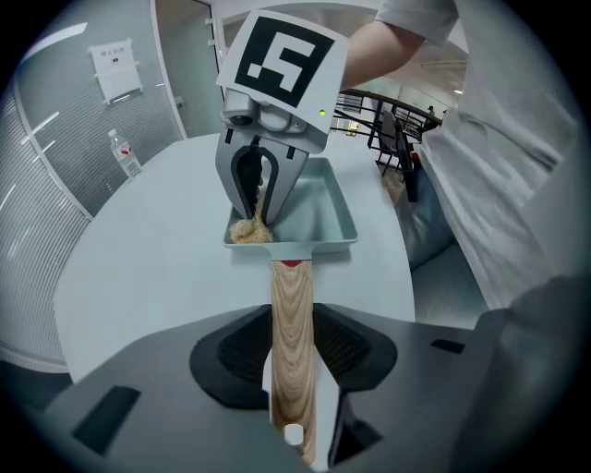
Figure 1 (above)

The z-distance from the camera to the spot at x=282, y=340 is 0.092 m.
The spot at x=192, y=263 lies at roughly 0.174 m from the camera.
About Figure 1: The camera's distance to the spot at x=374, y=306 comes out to 0.140 m.
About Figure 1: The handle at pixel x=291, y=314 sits 0.100 m from the camera.
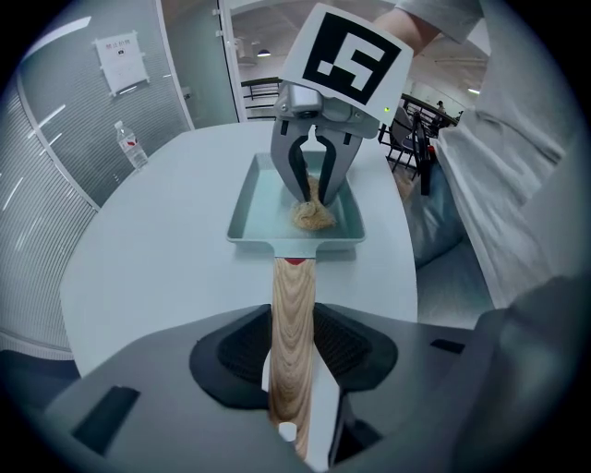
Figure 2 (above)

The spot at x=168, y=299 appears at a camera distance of 0.140 m.
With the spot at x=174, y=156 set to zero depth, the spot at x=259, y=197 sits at -0.136 m.
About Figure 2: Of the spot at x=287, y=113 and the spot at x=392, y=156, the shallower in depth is the spot at x=287, y=113.
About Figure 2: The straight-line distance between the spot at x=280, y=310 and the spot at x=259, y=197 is 0.179 m.
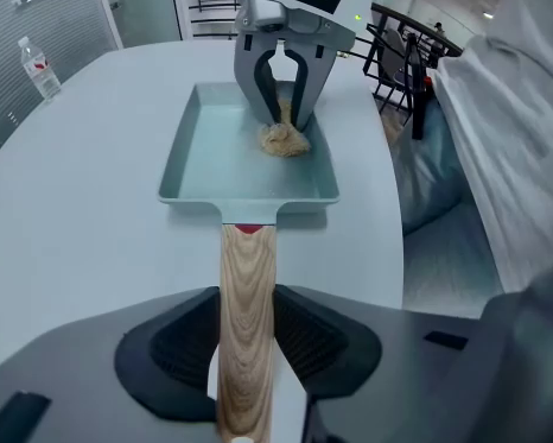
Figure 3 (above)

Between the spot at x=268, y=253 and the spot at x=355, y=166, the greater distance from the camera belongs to the spot at x=355, y=166.
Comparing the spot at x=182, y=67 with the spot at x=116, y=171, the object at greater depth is the spot at x=182, y=67.
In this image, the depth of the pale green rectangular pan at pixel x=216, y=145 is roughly 0.188 m.
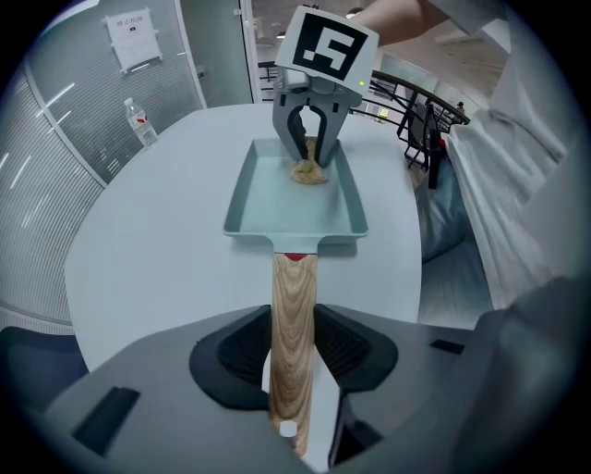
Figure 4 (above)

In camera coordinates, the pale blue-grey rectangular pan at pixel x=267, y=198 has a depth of 0.189 m.
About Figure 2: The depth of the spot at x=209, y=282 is 0.156 m.
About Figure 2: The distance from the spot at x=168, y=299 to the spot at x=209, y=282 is 0.069 m.
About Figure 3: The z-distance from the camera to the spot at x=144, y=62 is 0.265 m.
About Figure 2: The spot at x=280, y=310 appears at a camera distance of 0.101 m.
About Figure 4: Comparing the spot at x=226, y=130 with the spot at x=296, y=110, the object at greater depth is the spot at x=226, y=130.
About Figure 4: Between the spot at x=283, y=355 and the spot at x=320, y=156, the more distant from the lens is the spot at x=320, y=156.
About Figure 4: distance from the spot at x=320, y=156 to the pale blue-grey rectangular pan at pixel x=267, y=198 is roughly 0.104 m
